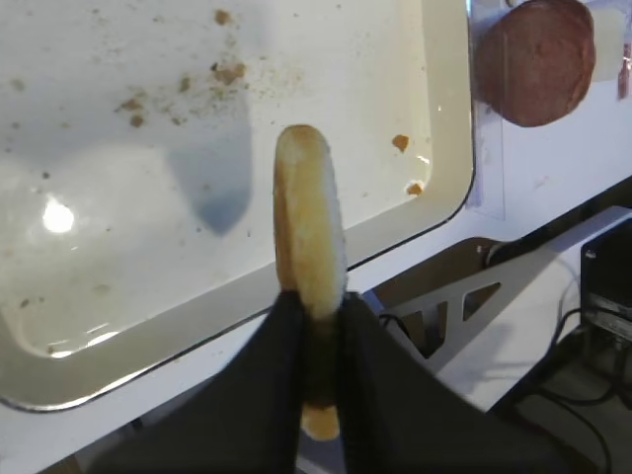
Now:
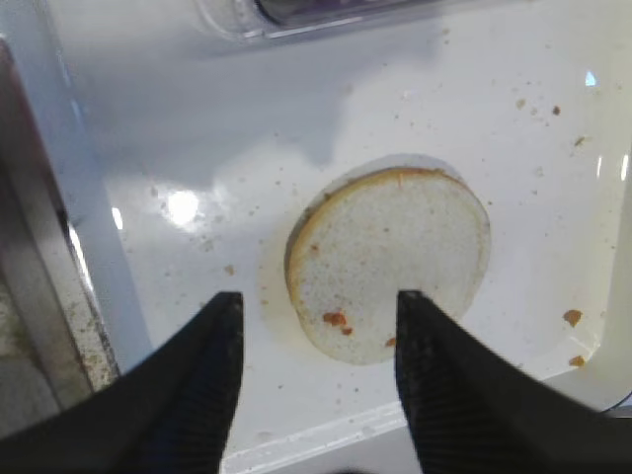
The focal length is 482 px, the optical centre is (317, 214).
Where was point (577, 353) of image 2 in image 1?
[412, 181]
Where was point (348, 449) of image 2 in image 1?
[204, 297]
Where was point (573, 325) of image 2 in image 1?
[402, 151]
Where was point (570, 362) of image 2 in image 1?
[408, 191]
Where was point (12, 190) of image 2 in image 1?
out of view
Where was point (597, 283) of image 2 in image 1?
[416, 107]
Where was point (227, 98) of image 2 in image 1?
out of view
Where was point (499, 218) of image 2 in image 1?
[306, 32]
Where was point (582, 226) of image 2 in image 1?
[389, 44]
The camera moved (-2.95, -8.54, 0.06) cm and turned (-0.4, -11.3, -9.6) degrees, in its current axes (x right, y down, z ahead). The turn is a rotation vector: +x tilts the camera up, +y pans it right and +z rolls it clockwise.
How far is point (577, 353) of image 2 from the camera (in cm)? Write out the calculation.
Same point in image 1: (412, 181)
Lens distortion: small
With the camera's turn undone = (412, 181) rotated by (0.4, 11.3, 9.6) degrees = (521, 201)
Shift in y = 201 - 353 = -152 px
Pixels from centre = 201 - 214 = -13 px
Depth = (focal length * move down - pixels from centre * move ahead) / shift = (482 * (-8.54) - (-13) * 0.06) / (-152) = (-4116.28 - (-0.78)) / (-152) = -4115.5 / (-152) = 27.1 cm
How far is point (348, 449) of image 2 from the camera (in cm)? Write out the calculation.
Same point in image 1: (204, 297)
Lens distortion: small
With the camera's turn undone = (204, 297) rotated by (0.4, 11.3, 9.6) degrees = (289, 280)
Shift in y = 280 - 449 = -169 px
Pixels from centre = 280 - 214 = 66 px
Depth = (focal length * move down - pixels from centre * move ahead) / shift = (482 * (-8.54) - 66 * 0.06) / (-169) = (-4116.28 - 3.96) / (-169) = -4120.24 / (-169) = 24.4 cm
